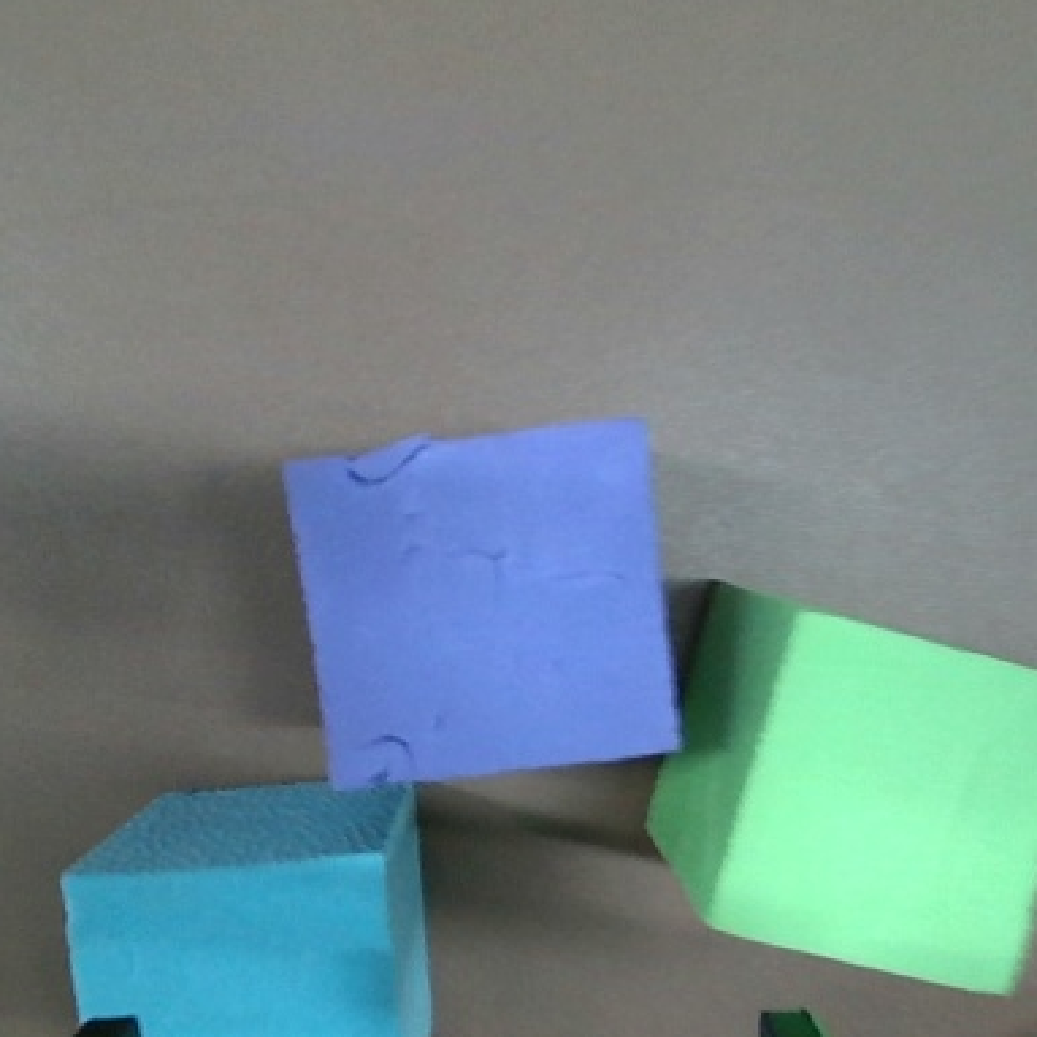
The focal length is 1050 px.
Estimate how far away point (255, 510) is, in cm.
23.7
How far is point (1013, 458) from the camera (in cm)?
23.8
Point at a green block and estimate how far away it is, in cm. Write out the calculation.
Pixel: (856, 805)
Opposite edges: (824, 954), (912, 638)
Size in the image = sqrt((912 - 824)^2 + (954 - 638)^2) = 328 px
True size ≈ 5.9 cm
Distance from the camera = focal length * true size / size in the image = 1050 * 5.9 / 328 = 18.9 cm
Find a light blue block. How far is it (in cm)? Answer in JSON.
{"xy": [242, 916], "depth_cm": 18.8}
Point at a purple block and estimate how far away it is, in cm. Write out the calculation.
Pixel: (483, 569)
Opposite edges: (309, 622), (662, 582)
Size in the image = sqrt((662 - 309)^2 + (622 - 582)^2) = 355 px
True size ≈ 6.1 cm
Distance from the camera = focal length * true size / size in the image = 1050 * 6.1 / 355 = 18.0 cm
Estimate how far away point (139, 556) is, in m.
0.24
